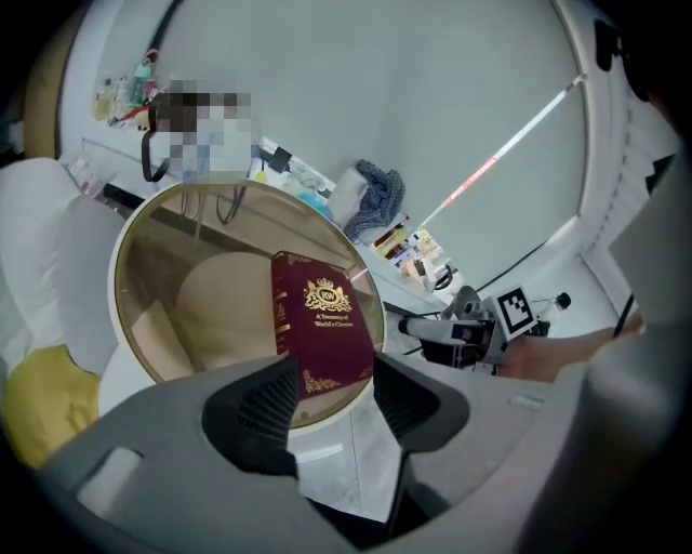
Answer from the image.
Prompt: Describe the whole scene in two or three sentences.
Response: A fisheye view shows dark gripper jaws in front of a round table with a glossy, brownish top, on which a dark red item with gold decoration rests. Pale seating and a yellow cushion-like item are on the left, and a cluttered surface runs along a large pale grey panel behind the table. Another device with a black-and-white square marker is on the right, and a patch of the background is pixelated.

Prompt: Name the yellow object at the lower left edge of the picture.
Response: A yellow cushion-like item

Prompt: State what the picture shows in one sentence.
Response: A gripper is positioned by a round table holding a dark red, gold-decorated book, in a room with pale seating and a cluttered surface behind.

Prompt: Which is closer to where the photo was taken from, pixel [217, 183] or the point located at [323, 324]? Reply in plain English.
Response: It's the point located at [323, 324].

